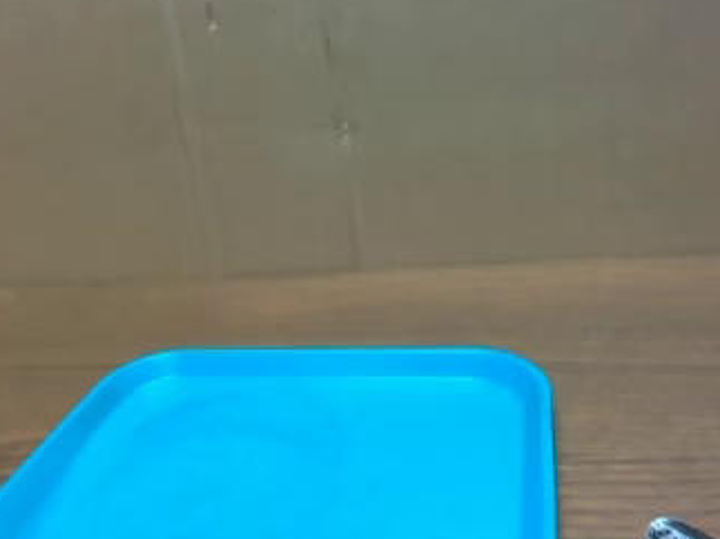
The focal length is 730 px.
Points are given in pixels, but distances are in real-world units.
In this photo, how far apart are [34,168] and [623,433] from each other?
583 mm

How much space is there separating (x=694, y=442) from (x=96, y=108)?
0.550 metres

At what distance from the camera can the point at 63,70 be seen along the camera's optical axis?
647 mm

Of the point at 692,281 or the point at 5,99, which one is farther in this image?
the point at 5,99

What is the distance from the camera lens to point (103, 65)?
25.09 inches

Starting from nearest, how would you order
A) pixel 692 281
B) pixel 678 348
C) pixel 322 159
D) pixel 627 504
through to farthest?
1. pixel 627 504
2. pixel 678 348
3. pixel 692 281
4. pixel 322 159

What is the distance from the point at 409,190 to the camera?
0.620 metres

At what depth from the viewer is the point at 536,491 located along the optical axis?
35.4 centimetres

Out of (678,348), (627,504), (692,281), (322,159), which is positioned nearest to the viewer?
(627,504)

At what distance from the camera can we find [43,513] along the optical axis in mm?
393

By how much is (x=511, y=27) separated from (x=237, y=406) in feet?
1.122

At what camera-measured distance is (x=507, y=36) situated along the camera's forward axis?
55.8cm

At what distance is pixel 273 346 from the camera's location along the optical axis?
542 mm

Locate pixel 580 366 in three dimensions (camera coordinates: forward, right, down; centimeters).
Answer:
(46.1, 13.5, 6.0)

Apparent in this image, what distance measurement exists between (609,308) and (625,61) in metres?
0.180

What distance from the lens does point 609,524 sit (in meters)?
0.339

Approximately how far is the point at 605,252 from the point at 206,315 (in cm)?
33.2

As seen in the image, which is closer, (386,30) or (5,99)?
(386,30)

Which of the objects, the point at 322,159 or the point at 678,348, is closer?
the point at 678,348

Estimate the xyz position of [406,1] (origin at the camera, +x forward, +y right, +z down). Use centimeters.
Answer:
(56.4, 3.4, -20.5)

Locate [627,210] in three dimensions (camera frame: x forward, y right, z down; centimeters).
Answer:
(58.7, 20.6, -4.5)

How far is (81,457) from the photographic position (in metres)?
0.439
